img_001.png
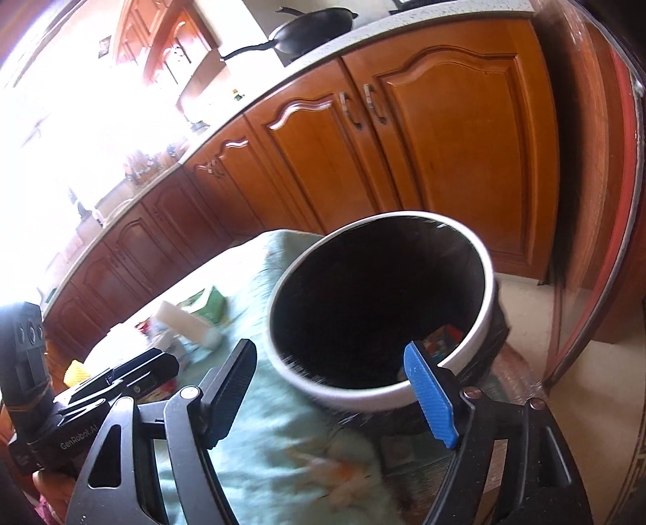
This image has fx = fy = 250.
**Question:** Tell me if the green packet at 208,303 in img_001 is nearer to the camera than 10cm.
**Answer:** no

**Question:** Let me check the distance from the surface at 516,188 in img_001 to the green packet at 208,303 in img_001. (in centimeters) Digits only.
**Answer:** 64.4

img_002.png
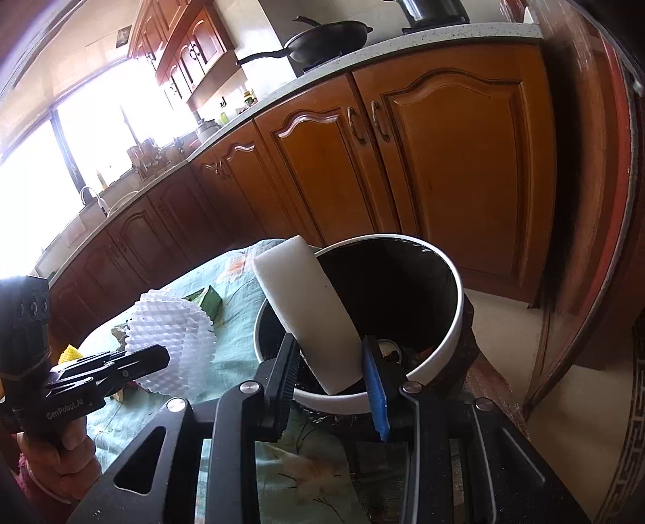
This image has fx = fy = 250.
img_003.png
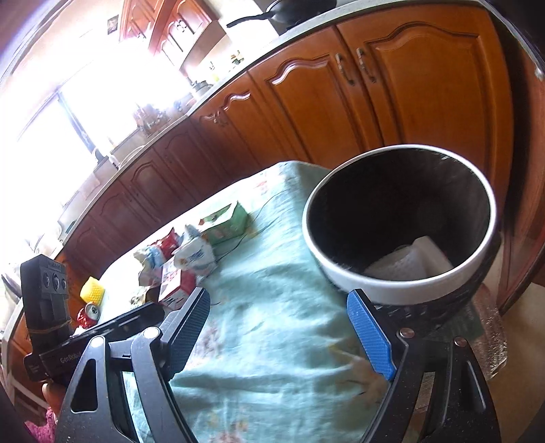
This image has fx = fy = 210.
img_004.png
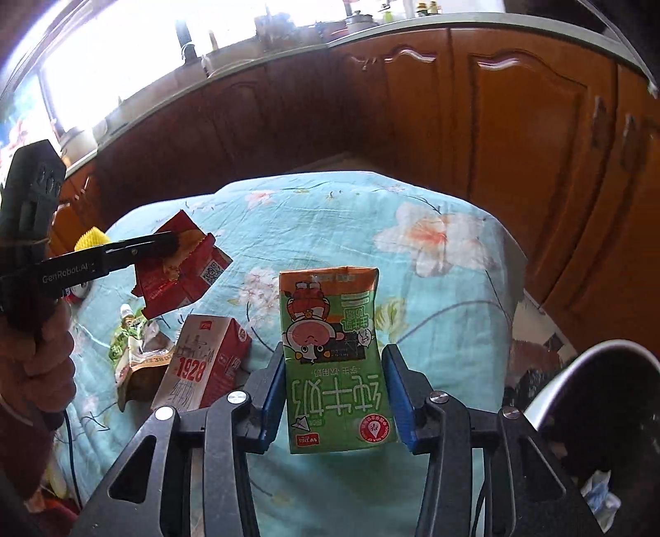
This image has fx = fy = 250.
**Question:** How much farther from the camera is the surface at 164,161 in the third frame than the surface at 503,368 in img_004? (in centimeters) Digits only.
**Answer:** 111.8

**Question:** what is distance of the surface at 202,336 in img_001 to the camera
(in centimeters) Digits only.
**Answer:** 24.1

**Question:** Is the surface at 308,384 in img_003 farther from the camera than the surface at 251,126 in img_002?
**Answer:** no

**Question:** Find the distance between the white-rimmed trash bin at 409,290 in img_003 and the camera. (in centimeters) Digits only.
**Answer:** 11.3

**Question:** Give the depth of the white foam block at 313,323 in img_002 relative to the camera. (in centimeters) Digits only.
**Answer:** 12.3

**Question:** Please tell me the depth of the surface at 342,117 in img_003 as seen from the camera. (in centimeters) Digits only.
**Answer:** 60.7

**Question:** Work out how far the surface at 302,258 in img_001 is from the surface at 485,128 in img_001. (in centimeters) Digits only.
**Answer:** 47.2

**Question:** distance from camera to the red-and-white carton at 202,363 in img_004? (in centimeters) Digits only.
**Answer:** 13.9

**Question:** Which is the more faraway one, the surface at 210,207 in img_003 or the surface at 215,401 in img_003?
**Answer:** surface at 210,207 in img_003

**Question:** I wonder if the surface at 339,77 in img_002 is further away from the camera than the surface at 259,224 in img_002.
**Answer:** no

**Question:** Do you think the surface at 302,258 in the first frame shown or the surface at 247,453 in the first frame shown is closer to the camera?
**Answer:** surface at 247,453 in the first frame shown

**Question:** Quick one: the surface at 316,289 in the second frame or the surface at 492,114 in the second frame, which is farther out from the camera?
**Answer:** surface at 492,114 in the second frame

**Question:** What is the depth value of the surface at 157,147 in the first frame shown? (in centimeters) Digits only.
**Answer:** 129.2

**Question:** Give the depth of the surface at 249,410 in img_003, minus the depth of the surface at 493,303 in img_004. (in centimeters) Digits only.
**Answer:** -3.9

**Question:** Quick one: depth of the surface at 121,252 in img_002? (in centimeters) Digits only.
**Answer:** 107.5

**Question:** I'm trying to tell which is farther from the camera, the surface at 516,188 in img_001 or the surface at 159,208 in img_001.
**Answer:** surface at 159,208 in img_001

